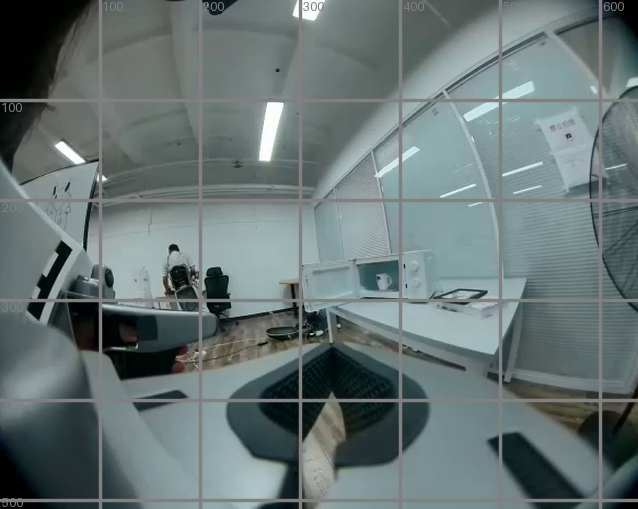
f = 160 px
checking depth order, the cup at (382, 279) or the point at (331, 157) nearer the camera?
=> The cup at (382, 279)
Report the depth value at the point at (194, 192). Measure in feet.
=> 9.5 ft
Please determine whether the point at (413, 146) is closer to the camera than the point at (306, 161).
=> Yes
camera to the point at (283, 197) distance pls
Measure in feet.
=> 12.6 ft
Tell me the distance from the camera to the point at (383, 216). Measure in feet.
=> 6.0 ft
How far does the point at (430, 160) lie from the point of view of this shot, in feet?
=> 3.9 ft
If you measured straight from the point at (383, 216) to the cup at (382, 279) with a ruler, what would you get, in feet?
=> 3.8 ft
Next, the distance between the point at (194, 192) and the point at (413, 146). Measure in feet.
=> 12.5 ft
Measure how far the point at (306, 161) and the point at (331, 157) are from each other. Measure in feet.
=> 2.1 ft
